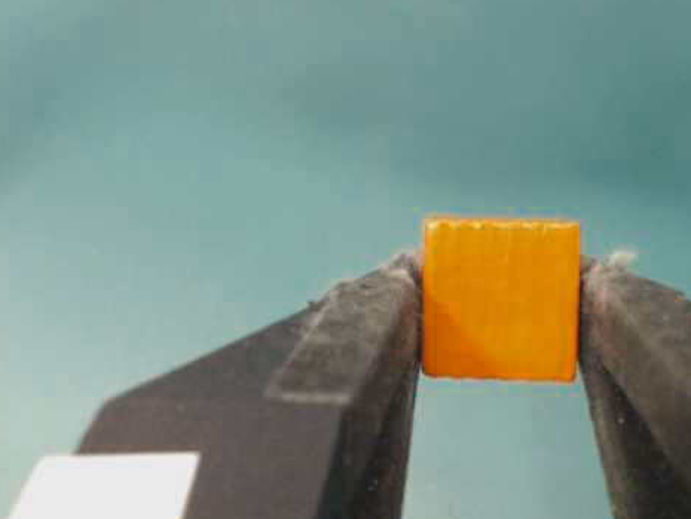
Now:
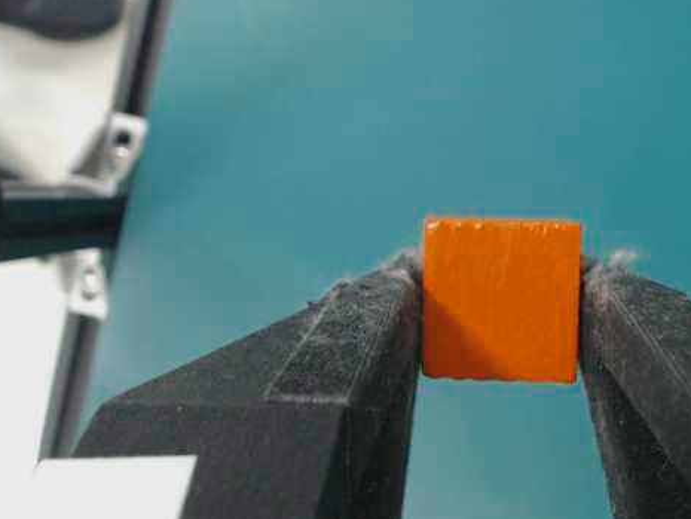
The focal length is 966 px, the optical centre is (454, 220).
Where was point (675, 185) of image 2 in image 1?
out of view
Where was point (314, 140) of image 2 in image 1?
[224, 105]
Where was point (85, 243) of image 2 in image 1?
out of view
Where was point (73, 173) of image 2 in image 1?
out of view
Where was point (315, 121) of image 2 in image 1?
[226, 74]
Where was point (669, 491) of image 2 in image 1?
on the gripper
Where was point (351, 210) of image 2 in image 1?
[283, 216]
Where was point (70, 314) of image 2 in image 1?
out of view
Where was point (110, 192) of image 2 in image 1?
out of view
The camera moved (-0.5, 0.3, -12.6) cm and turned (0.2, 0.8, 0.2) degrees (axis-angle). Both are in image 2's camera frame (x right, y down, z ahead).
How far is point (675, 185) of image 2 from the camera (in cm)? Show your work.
Match in image 1: out of view, so can't triangulate
Depth by eye ≈ 33.4 cm
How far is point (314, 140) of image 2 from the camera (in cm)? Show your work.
Match in image 1: (224, 105)
Lens distortion: small
Without the rotation = (224, 105) rotated by (-0.2, -0.8, -0.2) degrees = (209, 109)
Shift in x = 209 - 314 = -105 px
Pixels from centre = 209 - 454 = -245 px
Depth = (focal length * move right - pixels from centre * move ahead) / shift = (966 * (-0.5) - (-245) * (-12.6)) / (-105) = (-483 - 3087) / (-105) = -3570 / (-105) = 34.0 cm
